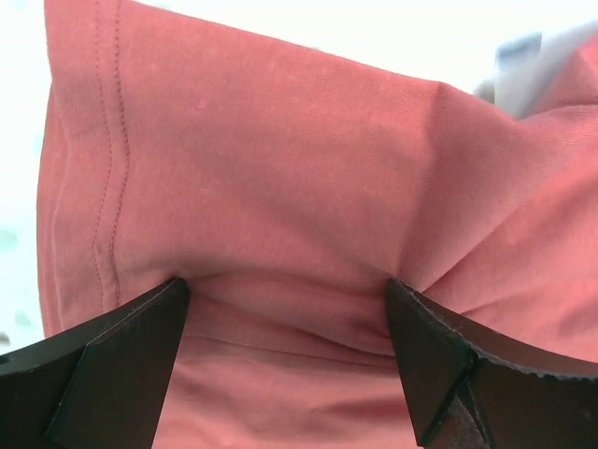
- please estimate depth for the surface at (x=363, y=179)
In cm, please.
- 13.6 centimetres
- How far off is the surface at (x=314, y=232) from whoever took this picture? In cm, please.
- 14.1 centimetres
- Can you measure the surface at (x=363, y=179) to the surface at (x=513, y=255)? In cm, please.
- 6.7 centimetres
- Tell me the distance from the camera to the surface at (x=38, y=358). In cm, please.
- 7.4 centimetres
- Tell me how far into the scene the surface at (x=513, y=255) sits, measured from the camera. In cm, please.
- 14.2 centimetres
